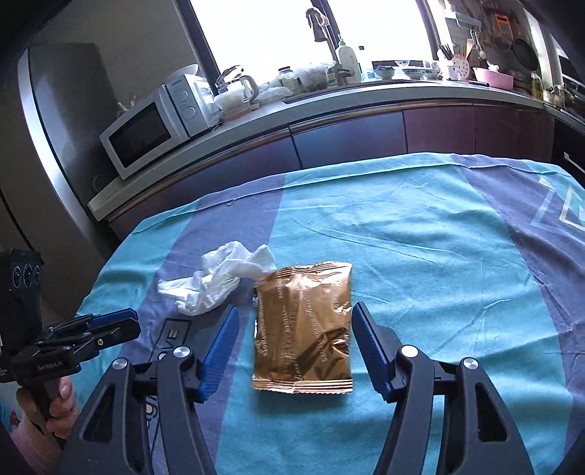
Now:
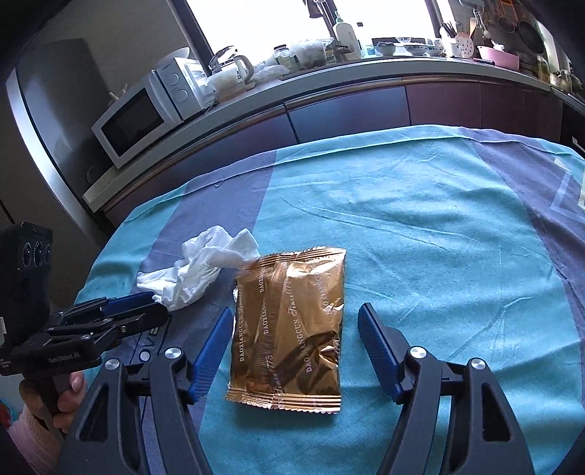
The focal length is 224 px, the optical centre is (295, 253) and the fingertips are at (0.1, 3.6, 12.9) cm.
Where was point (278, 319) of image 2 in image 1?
[297, 320]
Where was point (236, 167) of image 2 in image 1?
[247, 188]
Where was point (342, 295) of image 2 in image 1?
[350, 300]
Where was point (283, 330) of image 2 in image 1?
[302, 328]
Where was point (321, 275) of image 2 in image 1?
[332, 283]
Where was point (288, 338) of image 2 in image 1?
[306, 334]
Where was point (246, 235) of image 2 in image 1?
[265, 250]
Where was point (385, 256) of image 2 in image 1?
[384, 269]
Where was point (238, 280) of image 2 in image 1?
[257, 289]
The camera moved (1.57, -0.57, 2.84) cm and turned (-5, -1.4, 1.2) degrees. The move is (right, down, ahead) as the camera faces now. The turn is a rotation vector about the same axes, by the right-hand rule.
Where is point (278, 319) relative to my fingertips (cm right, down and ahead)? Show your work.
In image 1: (297, 320)
Lens distortion: small
Corrected for the turn = (297, 320) rotated by (5, 1.4, -1.2) degrees = (304, 299)
Parallax in x = 304 − 278 = 26 px
Pixels from centre = 304 − 295 = 9 px
Depth = (focal length × move right − pixels from centre × move ahead) ÷ parallax = (224 × 1.57 − 9 × 2.84) ÷ 26 = (351.68 − 25.56) ÷ 26 = 326.12 ÷ 26 = 12.5 cm
Right of the camera ≈ -1.0 cm
Down from the camera ≈ 3.9 cm
From the fingertips = (right, down, depth) − fingertips = (-1.0, 3.9, 12.5) − (0.1, 3.6, 12.9) = (-1.1, 0.3, -0.4) cm
Would the fingertips close on that exact spot? yes
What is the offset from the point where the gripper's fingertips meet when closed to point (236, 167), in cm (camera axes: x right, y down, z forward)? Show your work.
In image 1: (247, 188)
Lens distortion: too large to triangulate
Depth by eye ≈ 31.2 cm
Right of the camera ≈ -8.9 cm
Down from the camera ≈ -12.8 cm
From the fingertips = (right, down, depth) − fingertips = (-8.9, -12.8, 31.2) − (0.1, 3.6, 12.9) = (-9.0, -16.4, 18.3) cm
Would the fingertips close on that exact spot? no
